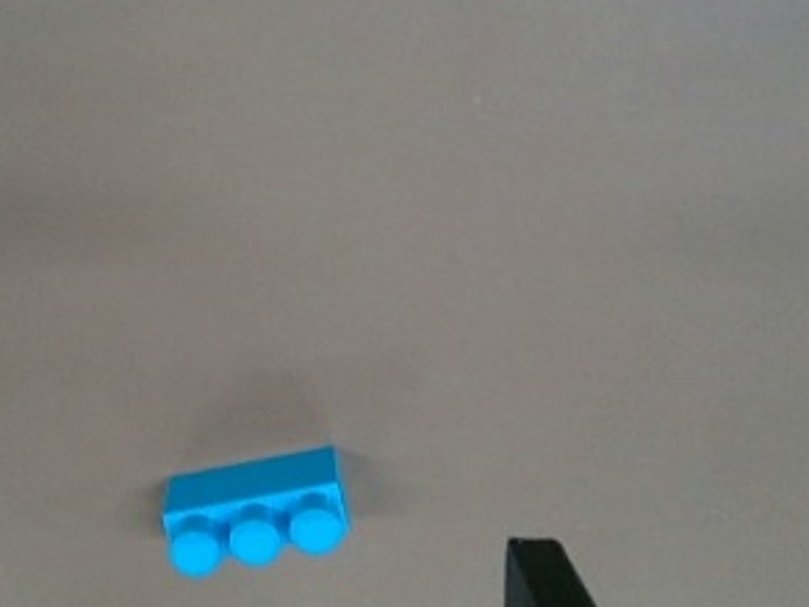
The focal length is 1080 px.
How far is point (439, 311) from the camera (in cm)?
57.4
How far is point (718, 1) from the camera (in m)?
0.524
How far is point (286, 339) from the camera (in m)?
0.580
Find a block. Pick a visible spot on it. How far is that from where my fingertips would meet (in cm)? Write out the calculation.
Where the fingertips would meet: pixel (193, 562), depth ≈ 16.4 cm
Block: pixel (242, 511), depth ≈ 57.1 cm
Ahead = object depth - fingertip depth = 57.1 - 16.4 = 40.7 cm
Right of the fingertips ≈ 0.1 cm
Down from the fingertips ≈ 12.7 cm
Total distance = √(ahead² + right² + down²) = √(40.7² + 0.1² + 12.7²) = 42.6 cm
